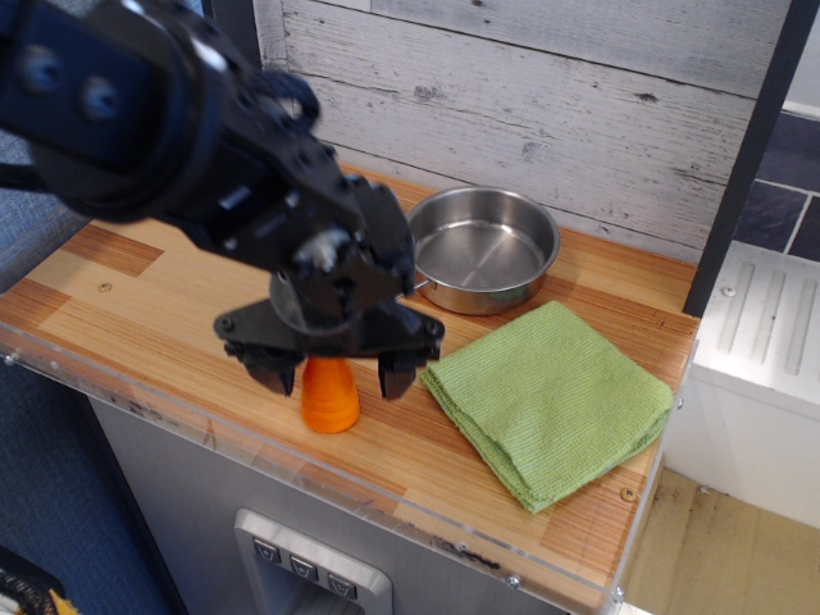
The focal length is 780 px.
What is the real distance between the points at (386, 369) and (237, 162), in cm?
18.1
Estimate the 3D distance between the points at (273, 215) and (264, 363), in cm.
15.6
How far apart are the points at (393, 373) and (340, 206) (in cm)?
14.6
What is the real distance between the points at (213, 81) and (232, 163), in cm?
2.8
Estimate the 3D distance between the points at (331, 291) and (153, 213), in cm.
9.5
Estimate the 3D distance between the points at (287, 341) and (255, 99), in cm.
15.2
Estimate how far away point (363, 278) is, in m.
0.26
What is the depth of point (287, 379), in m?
0.39
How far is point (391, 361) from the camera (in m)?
0.36
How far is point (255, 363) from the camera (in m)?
0.35
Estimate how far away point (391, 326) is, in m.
0.34
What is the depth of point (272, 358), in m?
0.36
